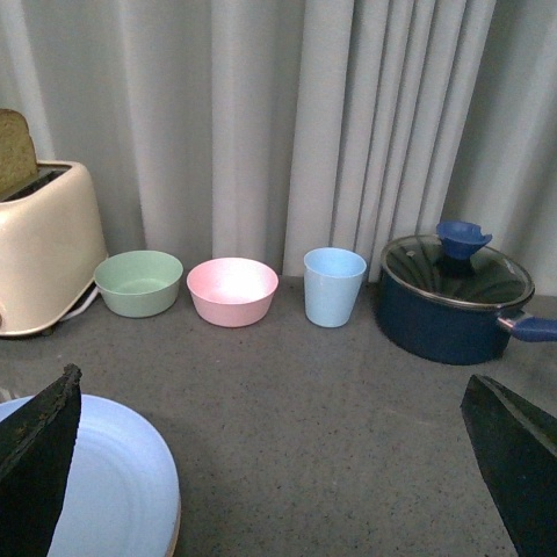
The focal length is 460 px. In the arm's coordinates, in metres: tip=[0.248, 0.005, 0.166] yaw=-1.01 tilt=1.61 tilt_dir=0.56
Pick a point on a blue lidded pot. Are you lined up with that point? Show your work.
Blue lidded pot: at (455, 297)
Spot straight below the gripper: below the image
Gap right in the image ≈ 0.220 m
Gap up in the image ≈ 0.341 m
Image right, in the arm's axes = (cos(yaw), sin(yaw)) = (cos(-1.01), sin(-1.01)) = (0.532, -0.847)
Image up, in the arm's axes = (-sin(yaw), cos(yaw)) = (0.847, 0.532)
Move = gap right · image right + gap up · image up = 0.220 · (0.532, -0.847) + 0.341 · (0.847, 0.532) = (0.406, -0.005) m
New position = tip + move = (0.248, 0.005) + (0.406, -0.005) = (0.654, 0.000) m
Distance to move = √(0.406² + (-0.005)²) = 0.406 m
Lined up (within 0.02 m)? 0.406 ≥ 0.02, so no
